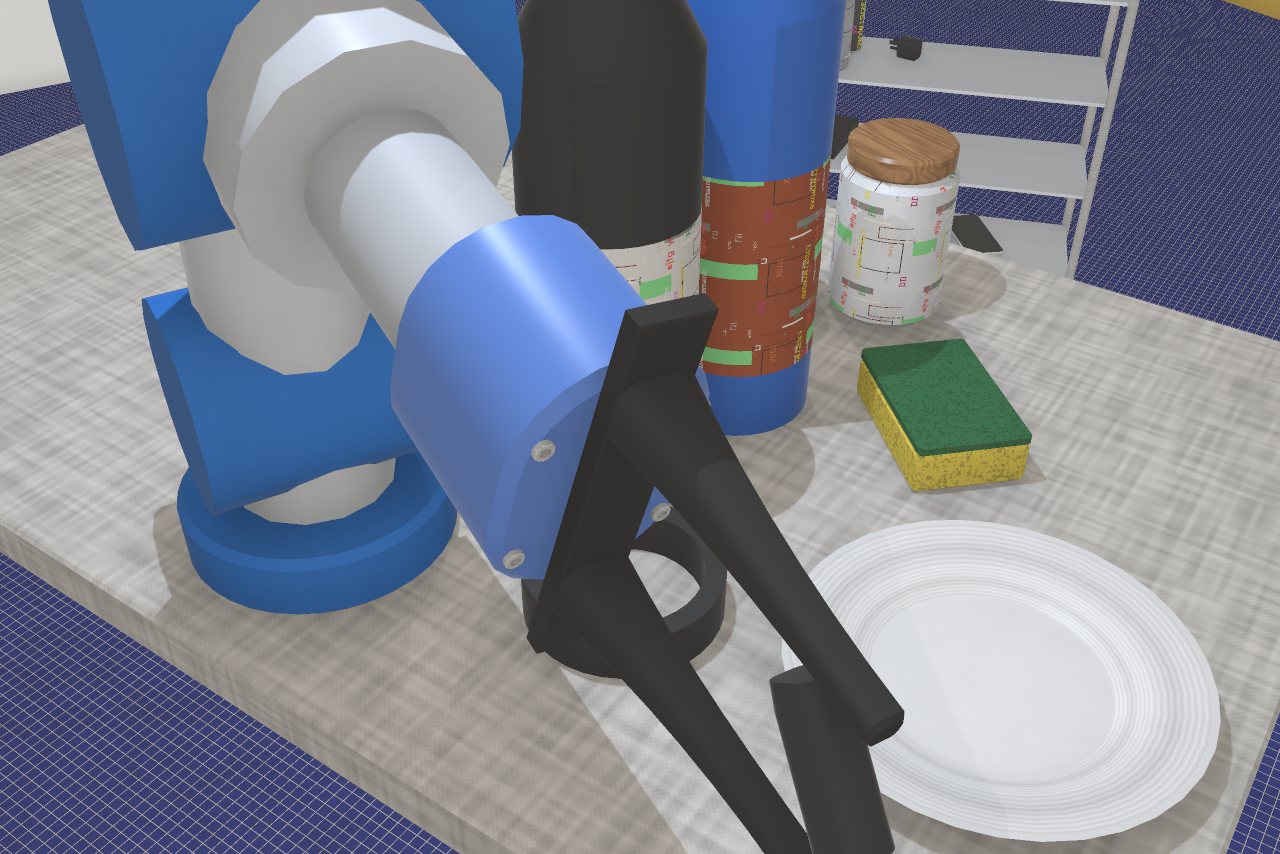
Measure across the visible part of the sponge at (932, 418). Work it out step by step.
Actual span: about 6.9 cm
Opposite edges: (887, 444), (995, 384)
Apparent span = sqrt((995 - 887)^2 + (444 - 384)^2) = 124 px
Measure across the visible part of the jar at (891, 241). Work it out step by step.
Actual span: about 12.6 cm
Opposite edges: (881, 326), (906, 119)
Apparent span = sqrt((906 - 881)^2 + (326 - 119)^2) = 209 px
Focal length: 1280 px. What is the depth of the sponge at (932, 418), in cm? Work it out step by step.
Depth = focal length * actual span / apparent span = 1280 * 6.9 / 124 = 71.2 cm
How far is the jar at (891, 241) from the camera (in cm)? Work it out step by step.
Depth = focal length * actual span / apparent span = 1280 * 12.6 / 209 = 77.2 cm
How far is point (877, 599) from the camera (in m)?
0.601
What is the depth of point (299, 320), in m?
0.530
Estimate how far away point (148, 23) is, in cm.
31.5
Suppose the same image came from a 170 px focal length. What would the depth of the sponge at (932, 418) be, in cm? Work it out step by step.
Depth = focal length * actual span / apparent span = 170 * 6.9 / 124 = 9.5 cm
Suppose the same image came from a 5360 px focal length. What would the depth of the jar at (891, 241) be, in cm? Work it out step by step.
Depth = focal length * actual span / apparent span = 5360 * 12.6 / 209 = 323.1 cm
